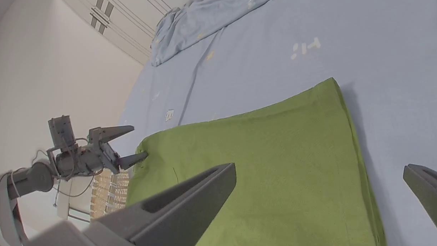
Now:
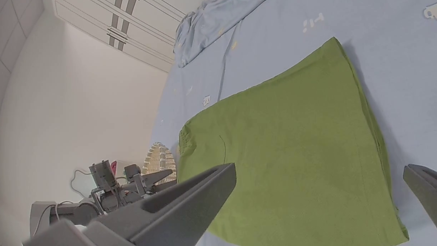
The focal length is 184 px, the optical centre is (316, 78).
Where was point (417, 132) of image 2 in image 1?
[431, 228]
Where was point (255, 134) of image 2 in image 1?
hidden
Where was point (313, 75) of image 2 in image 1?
[298, 123]
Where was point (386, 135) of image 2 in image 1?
[389, 227]
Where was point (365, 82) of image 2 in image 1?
[368, 147]
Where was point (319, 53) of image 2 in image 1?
[310, 96]
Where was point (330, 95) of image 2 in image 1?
[318, 159]
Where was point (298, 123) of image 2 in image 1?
[270, 185]
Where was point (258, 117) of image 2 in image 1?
[220, 160]
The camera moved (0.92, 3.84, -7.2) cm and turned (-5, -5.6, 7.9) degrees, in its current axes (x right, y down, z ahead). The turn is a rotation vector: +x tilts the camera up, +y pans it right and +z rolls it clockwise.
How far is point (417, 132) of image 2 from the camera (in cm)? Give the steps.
Match in image 1: (431, 228)
Lens distortion: too large to triangulate
Estimated depth ≈ 17.8 cm
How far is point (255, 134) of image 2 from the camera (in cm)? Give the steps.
Match in image 1: hidden, so can't triangulate
Estimated depth ≈ 30.1 cm
